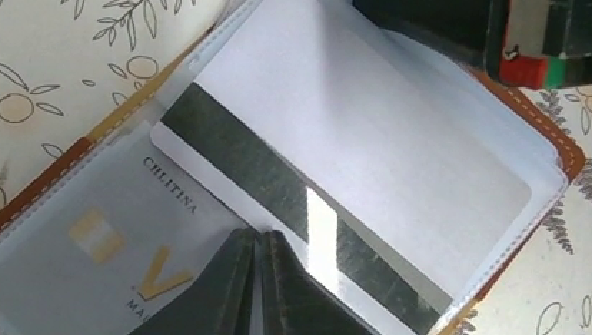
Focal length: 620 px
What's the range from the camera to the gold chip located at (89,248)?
147 millimeters.
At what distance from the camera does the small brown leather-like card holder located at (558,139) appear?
That's 192 millimeters.
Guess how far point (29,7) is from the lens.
157 millimeters from the camera.
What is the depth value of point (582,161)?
The camera is 193 millimeters from point (582,161).
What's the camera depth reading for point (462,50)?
Looks like 121 millimeters.
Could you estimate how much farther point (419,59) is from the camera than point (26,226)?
My estimate is 38 millimeters.
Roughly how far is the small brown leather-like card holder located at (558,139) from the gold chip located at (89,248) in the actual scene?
About 141 millimeters apart.
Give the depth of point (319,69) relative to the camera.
Point (319,69) sits about 173 millimeters away.
